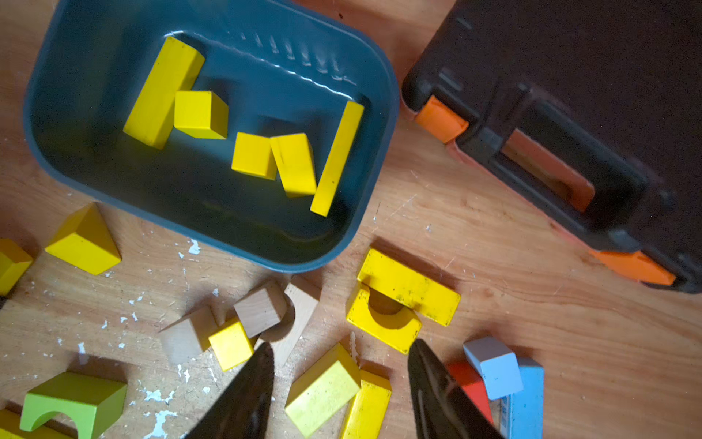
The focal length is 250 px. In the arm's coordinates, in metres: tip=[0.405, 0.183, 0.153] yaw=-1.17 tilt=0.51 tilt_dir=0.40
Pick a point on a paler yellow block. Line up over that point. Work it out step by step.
Paler yellow block: at (422, 295)
Spot straight below the gripper: (346, 280)
Error right in the image ≈ 0.068 m
Error up in the image ≈ -0.008 m
Image right, in the arm's axes = (cos(yaw), sin(yaw)) = (cos(-1.17), sin(-1.17)) = (0.390, -0.921)
Image up, in the arm's axes = (-sin(yaw), cos(yaw)) = (0.921, 0.390)
Move = error right · image right + error up · image up = 0.068 · (0.390, -0.921) + (-0.008) · (0.921, 0.390) = (0.019, -0.066) m
Goal = tip + move = (0.405, 0.183) + (0.019, -0.066) = (0.424, 0.117) m
Distance to move = √(0.019² + (-0.066)²) = 0.069 m
Lined up to begin with (within 0.02 m)? 0.069 ≥ 0.02, so no
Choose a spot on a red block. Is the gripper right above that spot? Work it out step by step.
Red block: at (461, 371)
Spot straight below the gripper: (346, 280)
Error right in the image ≈ 0.103 m
Error up in the image ≈ -0.071 m
Image right, in the arm's axes = (cos(yaw), sin(yaw)) = (cos(-1.17), sin(-1.17)) = (0.390, -0.921)
Image up, in the arm's axes = (-sin(yaw), cos(yaw)) = (0.921, 0.390)
Move = error right · image right + error up · image up = 0.103 · (0.390, -0.921) + (-0.071) · (0.921, 0.390) = (-0.025, -0.123) m
Goal = tip + move = (0.405, 0.183) + (-0.025, -0.123) = (0.380, 0.060) m
Distance to move = √((-0.025)² + (-0.123)²) = 0.126 m
Lined up (within 0.02 m)? 0.126 ≥ 0.02, so no
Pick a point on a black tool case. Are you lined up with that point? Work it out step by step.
Black tool case: at (583, 75)
Spot straight below the gripper: (346, 280)
Error right in the image ≈ 0.169 m
Error up in the image ≈ 0.149 m
Image right, in the arm's axes = (cos(yaw), sin(yaw)) = (cos(-1.17), sin(-1.17)) = (0.390, -0.921)
Image up, in the arm's axes = (-sin(yaw), cos(yaw)) = (0.921, 0.390)
Move = error right · image right + error up · image up = 0.169 · (0.390, -0.921) + 0.149 · (0.921, 0.390) = (0.203, -0.098) m
Goal = tip + move = (0.405, 0.183) + (0.203, -0.098) = (0.608, 0.085) m
Distance to move = √(0.203² + (-0.098)²) = 0.225 m
Lined up (within 0.02 m)? 0.225 ≥ 0.02, so no
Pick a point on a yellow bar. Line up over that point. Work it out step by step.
Yellow bar: at (349, 122)
Spot straight below the gripper: (346, 280)
Error right in the image ≈ 0.002 m
Error up in the image ≈ 0.126 m
Image right, in the arm's axes = (cos(yaw), sin(yaw)) = (cos(-1.17), sin(-1.17)) = (0.390, -0.921)
Image up, in the arm's axes = (-sin(yaw), cos(yaw)) = (0.921, 0.390)
Move = error right · image right + error up · image up = 0.002 · (0.390, -0.921) + 0.126 · (0.921, 0.390) = (0.117, 0.047) m
Goal = tip + move = (0.405, 0.183) + (0.117, 0.047) = (0.522, 0.230) m
Distance to move = √(0.117² + 0.047²) = 0.126 m
Lined up to begin with (within 0.02 m)? 0.126 ≥ 0.02, so no
